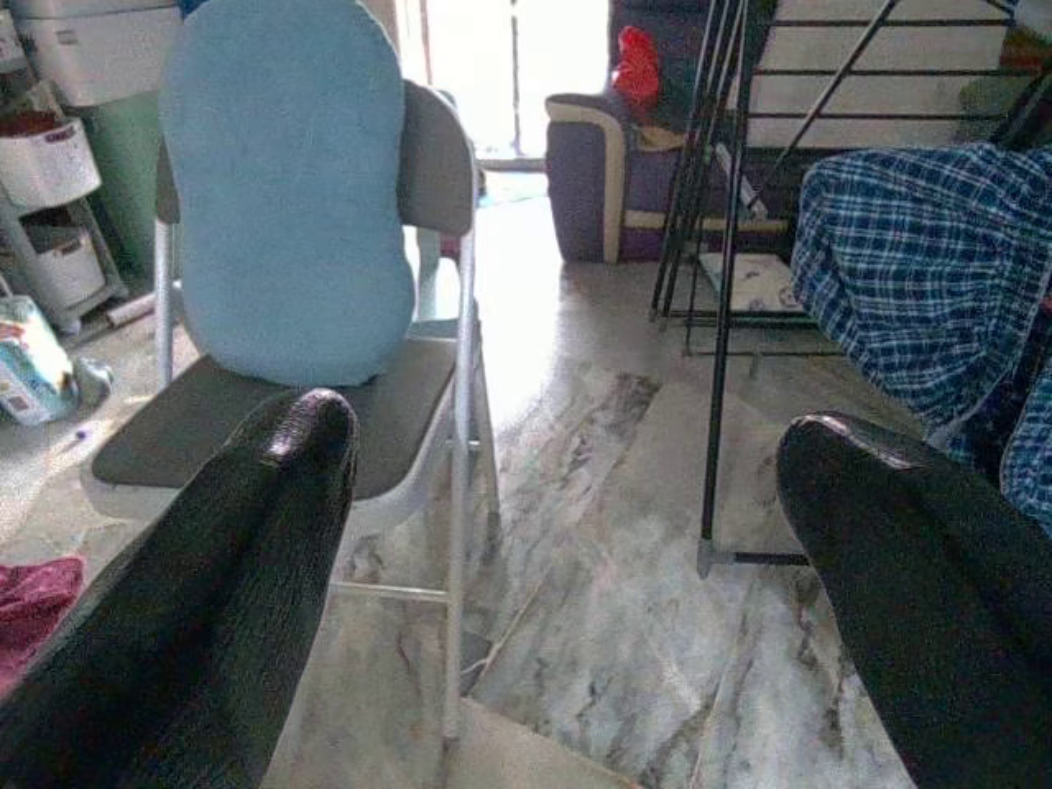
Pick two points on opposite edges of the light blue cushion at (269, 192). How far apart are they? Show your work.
Actual size ≈ 25.3 cm
Edge pixels: (180, 197), (395, 186)
Size in pixels = sqrt((395 - 180)^2 + (197 - 186)^2) = 215 px
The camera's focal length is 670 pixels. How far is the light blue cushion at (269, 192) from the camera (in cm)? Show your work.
Distance = focal length * actual size / size in pixels = 670 * 25.3 / 215 = 78.8 cm
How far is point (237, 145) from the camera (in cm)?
75.3
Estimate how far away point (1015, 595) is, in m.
0.06
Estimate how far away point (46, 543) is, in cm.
111.9
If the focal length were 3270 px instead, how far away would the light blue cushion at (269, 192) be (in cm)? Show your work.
Distance = focal length * actual size / size in pixels = 3270 * 25.3 / 215 = 384.8 cm
